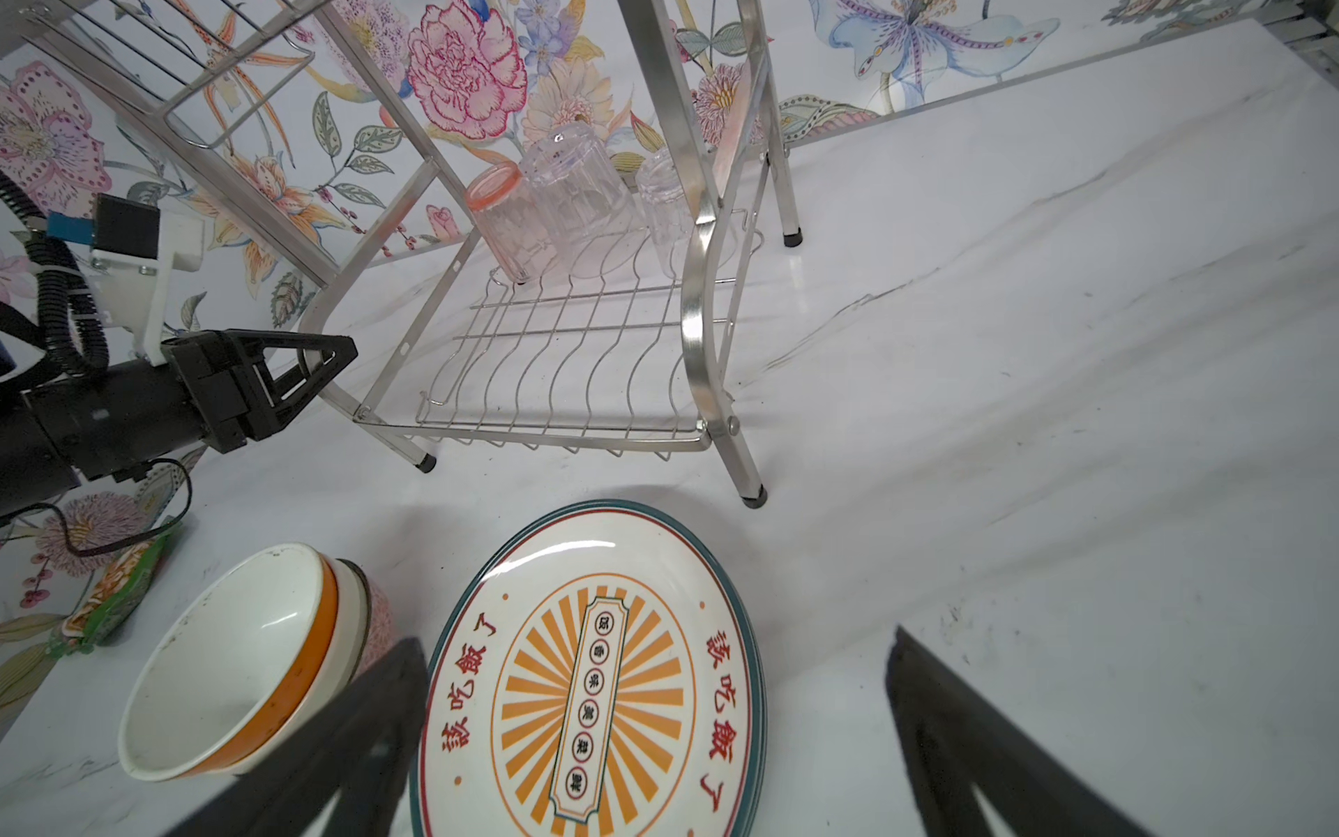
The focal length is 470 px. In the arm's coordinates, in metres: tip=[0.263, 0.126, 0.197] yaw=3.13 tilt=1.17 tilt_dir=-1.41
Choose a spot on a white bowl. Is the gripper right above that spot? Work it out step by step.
White bowl: at (351, 623)
Where the gripper would land: (788, 737)
Error right in the picture ≈ -0.242 m
Error up in the picture ≈ 0.059 m
Picture right, in the arm's axes = (cos(yaw), sin(yaw)) = (cos(3.13), sin(3.13)) = (-1.000, 0.012)
Picture up, in the arm's axes = (-sin(yaw), cos(yaw)) = (-0.012, -1.000)
Move = error right × picture right + error up × picture up = -0.242 × (-1.000, 0.012) + 0.059 × (-0.012, -1.000) = (0.241, -0.062) m
Target = tip + move = (0.263, 0.126) + (0.241, -0.062) = (0.504, 0.064) m
Length of the move = √(0.241² + (-0.062)²) = 0.249 m
Lined up (within 0.02 m)? 0.249 ≥ 0.02, so no
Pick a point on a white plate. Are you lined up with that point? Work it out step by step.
White plate: at (625, 745)
Where the gripper would land: (788, 737)
Error right in the picture ≈ -0.081 m
Error up in the picture ≈ -0.001 m
Picture right, in the arm's axes = (cos(yaw), sin(yaw)) = (cos(3.13), sin(3.13)) = (-1.000, 0.012)
Picture up, in the arm's axes = (-sin(yaw), cos(yaw)) = (-0.012, -1.000)
Move = error right × picture right + error up × picture up = -0.081 × (-1.000, 0.012) + (-0.001) × (-0.012, -1.000) = (0.081, 0.000) m
Target = tip + move = (0.263, 0.126) + (0.081, 0.000) = (0.344, 0.126) m
Length of the move = √(0.081² + 0.000²) = 0.081 m
Lined up (within 0.02 m)? 0.081 ≥ 0.02, so no
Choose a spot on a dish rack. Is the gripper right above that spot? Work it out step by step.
Dish rack: at (537, 329)
Where the gripper would land: (788, 737)
Error right in the picture ≈ -0.195 m
Error up in the picture ≈ 0.340 m
Picture right, in the arm's axes = (cos(yaw), sin(yaw)) = (cos(3.13), sin(3.13)) = (-1.000, 0.012)
Picture up, in the arm's axes = (-sin(yaw), cos(yaw)) = (-0.012, -1.000)
Move = error right × picture right + error up × picture up = -0.195 × (-1.000, 0.012) + 0.340 × (-0.012, -1.000) = (0.191, -0.342) m
Target = tip + move = (0.263, 0.126) + (0.191, -0.342) = (0.454, -0.216) m
Length of the move = √(0.191² + (-0.342)²) = 0.392 m
Lined up (within 0.02 m)? 0.392 ≥ 0.02, so no
